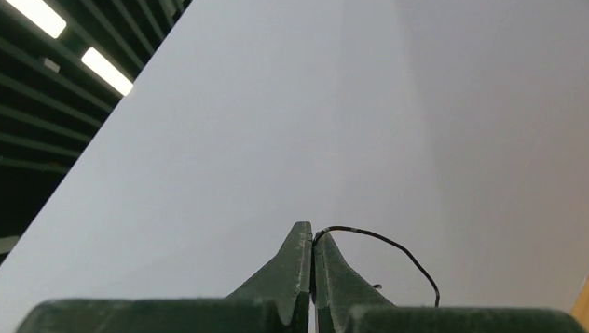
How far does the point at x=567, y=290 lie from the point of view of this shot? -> 76.0 centimetres
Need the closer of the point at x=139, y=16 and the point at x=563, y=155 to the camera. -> the point at x=563, y=155
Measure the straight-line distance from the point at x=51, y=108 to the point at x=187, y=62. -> 236.5 centimetres
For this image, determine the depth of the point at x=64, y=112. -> 272.8 centimetres
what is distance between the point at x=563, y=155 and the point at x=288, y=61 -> 58.1 centimetres
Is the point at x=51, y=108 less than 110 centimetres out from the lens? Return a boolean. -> false
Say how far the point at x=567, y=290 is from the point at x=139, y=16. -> 298.7 centimetres
